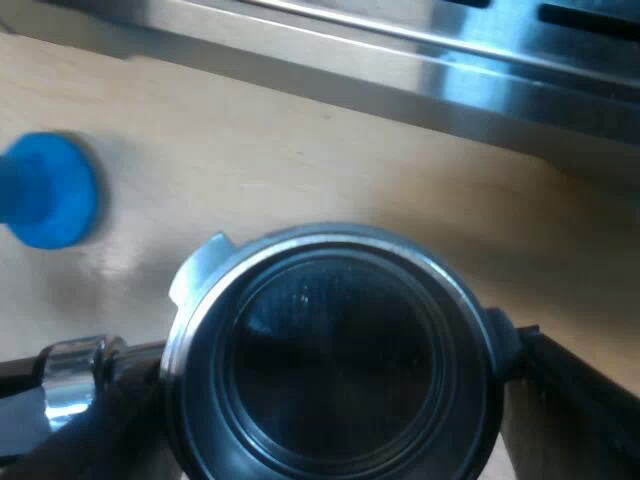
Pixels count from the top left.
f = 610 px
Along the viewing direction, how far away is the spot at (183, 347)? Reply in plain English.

Measured from the camera, the spot at (183, 347) is 0.100 meters away.

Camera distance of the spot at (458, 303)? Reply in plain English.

Measured from the camera, the spot at (458, 303) is 0.107 meters away.

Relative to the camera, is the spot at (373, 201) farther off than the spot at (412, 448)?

yes

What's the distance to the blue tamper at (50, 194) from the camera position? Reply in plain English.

Relative to the camera, the blue tamper at (50, 194) sits at a depth of 0.249 meters.

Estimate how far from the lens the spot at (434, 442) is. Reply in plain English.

The image puts the spot at (434, 442) at a depth of 0.117 meters.

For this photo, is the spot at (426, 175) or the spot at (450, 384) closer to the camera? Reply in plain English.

Looking at the spot at (426, 175) and the spot at (450, 384), the camera sits closer to the spot at (450, 384).

